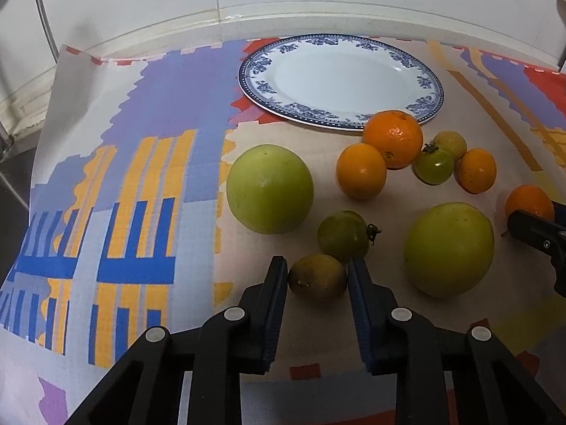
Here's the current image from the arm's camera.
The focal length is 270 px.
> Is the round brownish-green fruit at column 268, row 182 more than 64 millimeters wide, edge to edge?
no
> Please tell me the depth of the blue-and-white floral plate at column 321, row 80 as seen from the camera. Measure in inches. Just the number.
10.3
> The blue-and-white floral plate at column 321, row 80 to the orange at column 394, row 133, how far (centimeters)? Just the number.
13.3
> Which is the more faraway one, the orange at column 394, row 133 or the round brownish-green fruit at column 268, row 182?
orange
